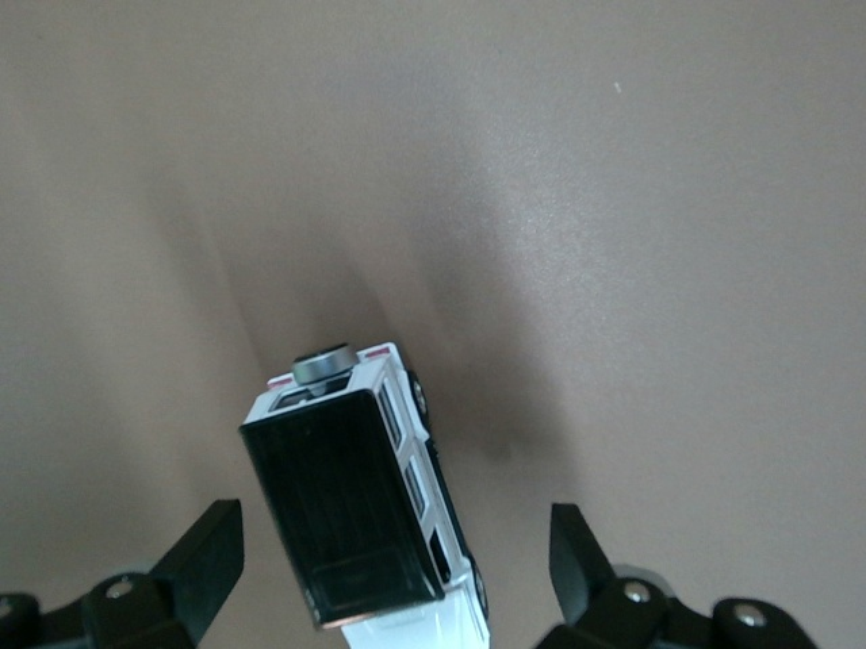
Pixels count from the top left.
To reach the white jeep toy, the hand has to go left.
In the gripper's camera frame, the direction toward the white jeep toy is up.
